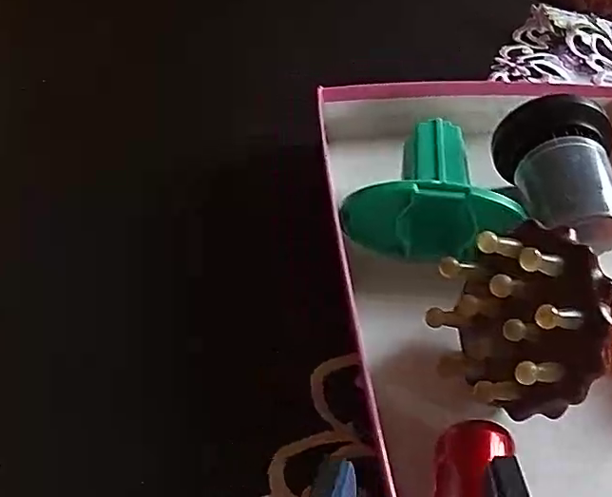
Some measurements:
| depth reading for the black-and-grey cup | 21.9 cm |
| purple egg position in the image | no purple egg in this image |
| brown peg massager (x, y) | (536, 319) |
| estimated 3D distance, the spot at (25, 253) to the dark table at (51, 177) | 5.7 cm |
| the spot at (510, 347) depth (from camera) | 16.3 cm |
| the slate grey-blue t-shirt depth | no slate grey-blue t-shirt in this image |
